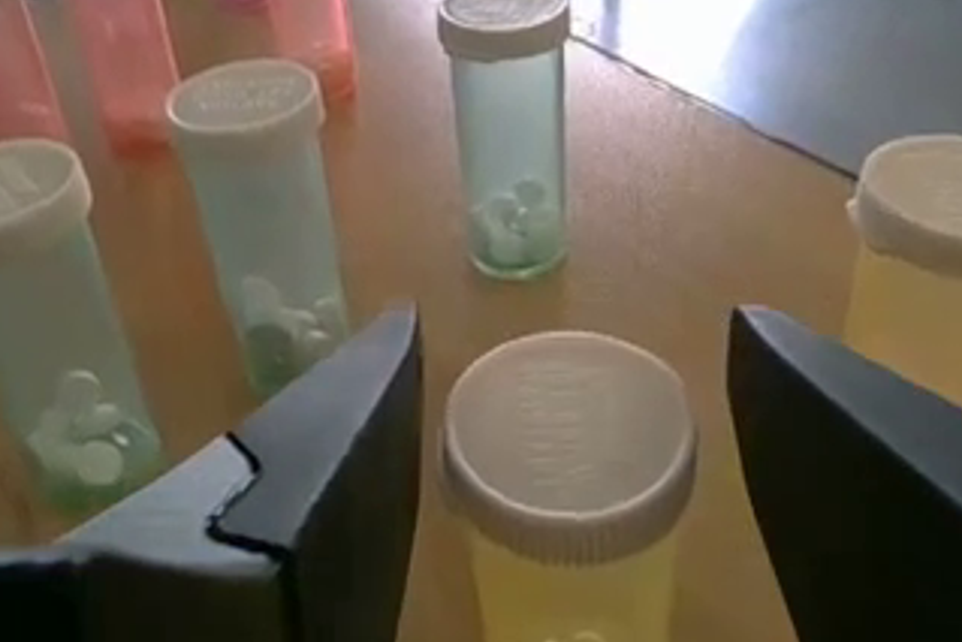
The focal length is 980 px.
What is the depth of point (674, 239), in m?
0.234
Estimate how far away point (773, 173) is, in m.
0.256
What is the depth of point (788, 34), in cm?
254.1
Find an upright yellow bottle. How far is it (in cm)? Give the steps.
Location: (565, 538)
Edges: (465, 525), (677, 525)
Size in the image = 677 - 465 = 212 px
Actual size ≈ 1.9 cm
Distance = focal length · actual size / size in the image = 980 · 1.9 / 212 = 8.8 cm
